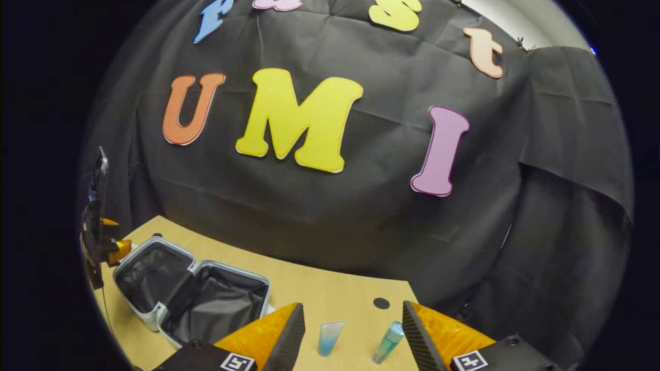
Where along the depth axis is the blue tube at column 330, row 337, counting from the camera? I need it in centimeters. Return JSON.

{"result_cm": 39.6}

Work out how far the spot at pixel column 202, row 296 is from the camera's viewpoint. I need it in centimeters. Return JSON.

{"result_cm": 51.3}

Is the spot at pixel column 275, row 292 less than 200 centimeters out from the lens? Return JSON.

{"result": true}

Determine whether the suitcase at column 193, row 293 is positioned farther from the camera than the spot at pixel column 413, row 226. Return JSON.

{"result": false}

Straight-line distance, the blue tube at column 330, row 337 to the suitcase at column 193, row 293? I need it in centimeters. Return JSON.

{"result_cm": 38.1}

I'd like the distance from the camera to the spot at pixel column 519, row 167. I need it in centimeters. Return JSON.

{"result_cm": 79.5}

